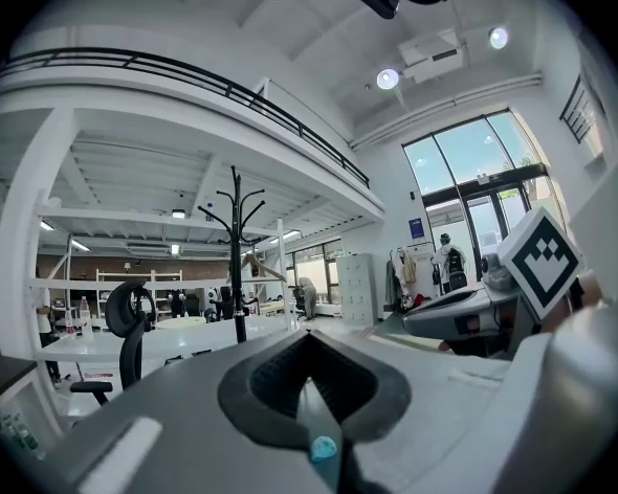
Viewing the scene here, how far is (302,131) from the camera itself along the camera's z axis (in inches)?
89.22

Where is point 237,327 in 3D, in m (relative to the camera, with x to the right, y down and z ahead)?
(-0.350, 0.393, 0.682)

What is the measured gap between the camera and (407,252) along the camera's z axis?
10.930ft

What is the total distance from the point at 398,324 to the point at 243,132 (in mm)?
3689

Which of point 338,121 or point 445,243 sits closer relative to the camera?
point 445,243

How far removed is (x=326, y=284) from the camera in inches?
201.59

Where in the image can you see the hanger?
(257,265)

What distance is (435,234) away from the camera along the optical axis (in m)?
3.25

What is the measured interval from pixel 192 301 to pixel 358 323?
462.7 cm

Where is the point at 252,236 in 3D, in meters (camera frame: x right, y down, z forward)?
(-0.637, -0.126, 1.734)

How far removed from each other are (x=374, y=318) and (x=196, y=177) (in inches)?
178.88

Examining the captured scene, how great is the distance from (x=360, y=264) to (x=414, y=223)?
163.1cm

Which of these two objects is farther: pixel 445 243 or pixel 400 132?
pixel 400 132

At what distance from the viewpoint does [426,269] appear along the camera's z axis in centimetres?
311.0

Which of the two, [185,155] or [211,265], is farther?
[211,265]

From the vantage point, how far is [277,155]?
1532 mm

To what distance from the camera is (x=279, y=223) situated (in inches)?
59.34

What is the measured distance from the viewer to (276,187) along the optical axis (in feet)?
8.16
